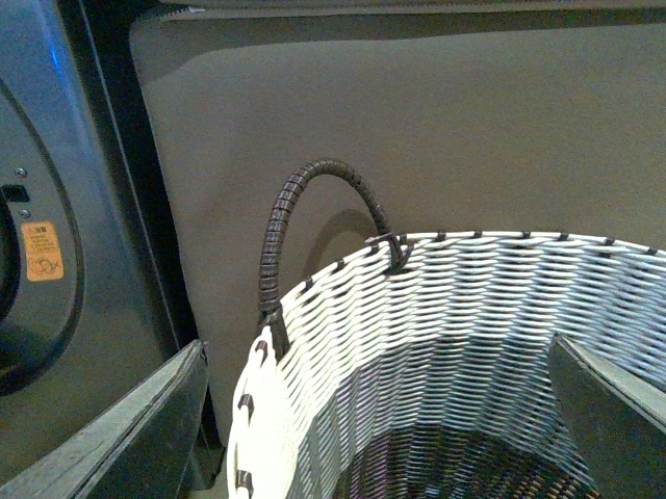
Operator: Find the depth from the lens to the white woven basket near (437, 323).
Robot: 39.6 cm.
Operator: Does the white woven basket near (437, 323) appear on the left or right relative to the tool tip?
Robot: Right.
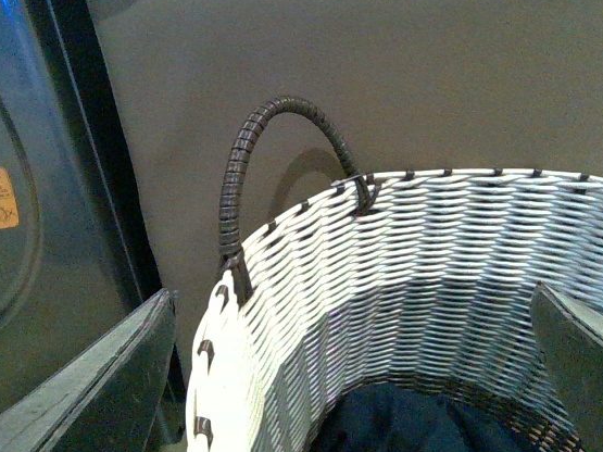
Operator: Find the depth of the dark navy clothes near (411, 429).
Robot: 43.6 cm.
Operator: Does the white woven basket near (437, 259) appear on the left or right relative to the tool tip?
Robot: Right.
